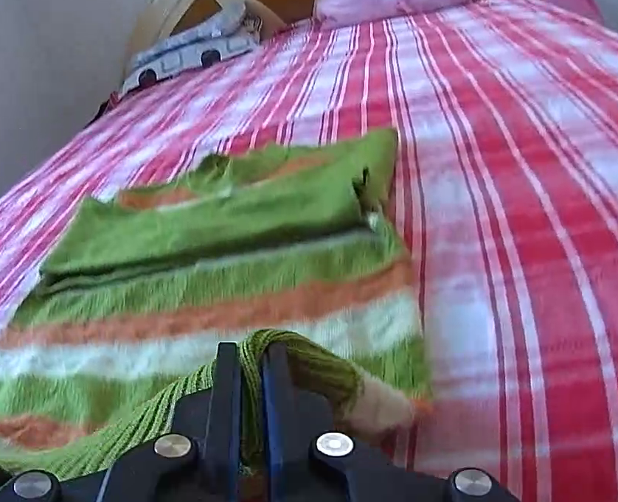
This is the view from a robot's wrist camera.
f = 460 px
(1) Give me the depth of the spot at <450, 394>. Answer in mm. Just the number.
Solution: 224
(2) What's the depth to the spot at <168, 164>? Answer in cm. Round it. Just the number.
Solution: 68
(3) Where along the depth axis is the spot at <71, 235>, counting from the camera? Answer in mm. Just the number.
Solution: 511
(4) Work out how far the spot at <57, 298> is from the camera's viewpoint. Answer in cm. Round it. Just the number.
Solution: 43
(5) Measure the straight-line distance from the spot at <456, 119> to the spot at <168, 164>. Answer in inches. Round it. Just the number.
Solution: 17
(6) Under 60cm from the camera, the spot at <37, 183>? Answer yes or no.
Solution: no
